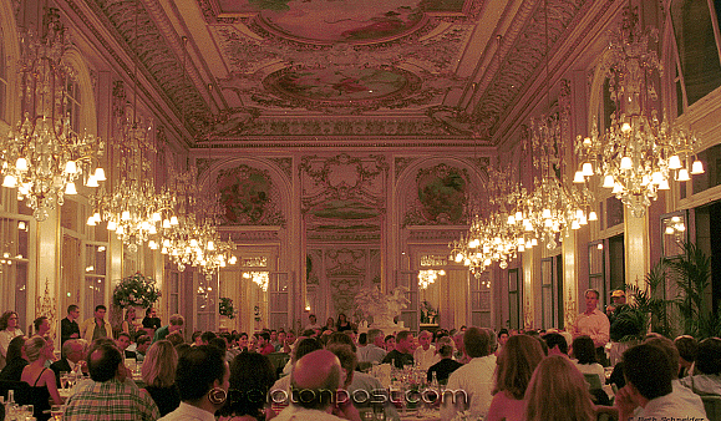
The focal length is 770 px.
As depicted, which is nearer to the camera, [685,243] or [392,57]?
[685,243]

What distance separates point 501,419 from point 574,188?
7742 millimetres

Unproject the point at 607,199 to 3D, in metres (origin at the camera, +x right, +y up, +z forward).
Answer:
(4.42, 0.19, 13.85)

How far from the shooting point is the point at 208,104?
20065 millimetres

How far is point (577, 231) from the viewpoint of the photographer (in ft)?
47.5

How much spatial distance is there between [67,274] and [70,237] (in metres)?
0.65

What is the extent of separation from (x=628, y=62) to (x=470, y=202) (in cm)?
1299

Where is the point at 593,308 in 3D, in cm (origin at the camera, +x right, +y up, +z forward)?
(318, -134, 1055)

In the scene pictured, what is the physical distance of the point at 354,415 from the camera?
426cm

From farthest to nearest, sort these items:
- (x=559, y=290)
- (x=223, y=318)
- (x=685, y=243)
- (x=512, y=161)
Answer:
1. (x=223, y=318)
2. (x=512, y=161)
3. (x=559, y=290)
4. (x=685, y=243)

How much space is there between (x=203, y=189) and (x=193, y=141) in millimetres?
1389

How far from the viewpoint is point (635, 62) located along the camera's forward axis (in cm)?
849

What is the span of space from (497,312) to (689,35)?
12.4 meters

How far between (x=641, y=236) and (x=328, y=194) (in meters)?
11.5

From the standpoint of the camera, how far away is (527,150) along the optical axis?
18.0 metres

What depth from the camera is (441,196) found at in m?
21.9

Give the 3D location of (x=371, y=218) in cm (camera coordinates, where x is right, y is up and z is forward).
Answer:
(47, -34, 3250)

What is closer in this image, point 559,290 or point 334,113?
point 559,290

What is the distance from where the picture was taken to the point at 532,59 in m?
15.9

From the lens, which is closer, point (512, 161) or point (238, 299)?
point (512, 161)

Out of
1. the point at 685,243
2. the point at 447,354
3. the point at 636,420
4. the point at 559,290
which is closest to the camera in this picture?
the point at 636,420

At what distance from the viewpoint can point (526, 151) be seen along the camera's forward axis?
59.1 feet

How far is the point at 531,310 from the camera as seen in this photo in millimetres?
17374
